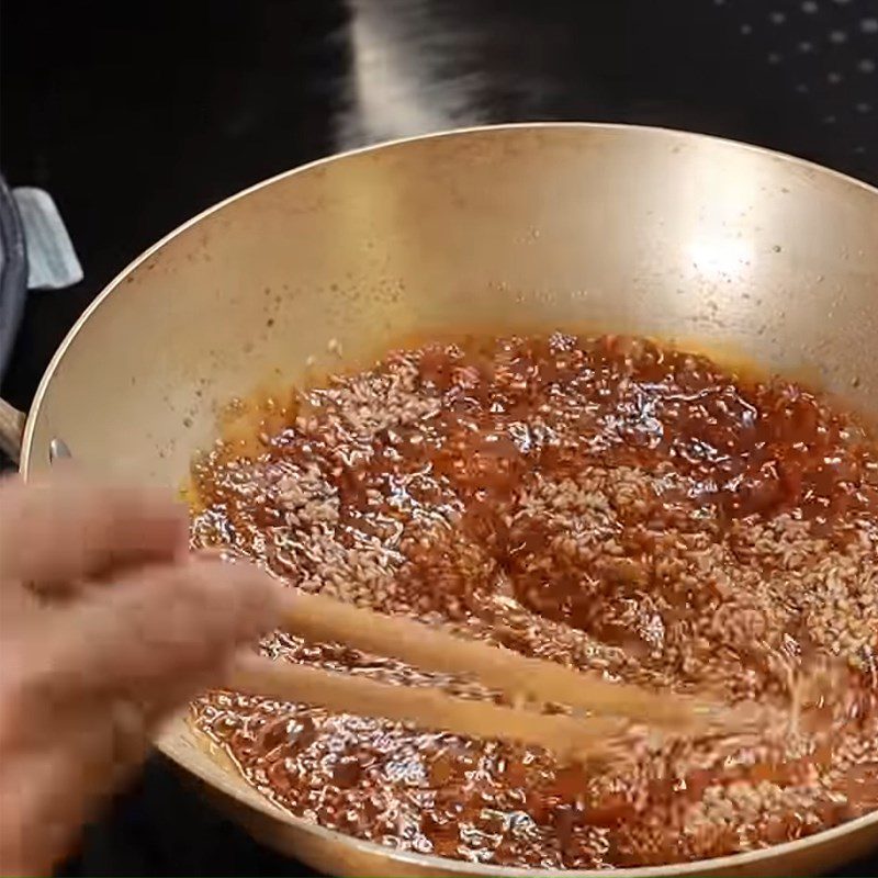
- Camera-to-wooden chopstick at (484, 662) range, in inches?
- Roughly 25.9 inches from the viewpoint.
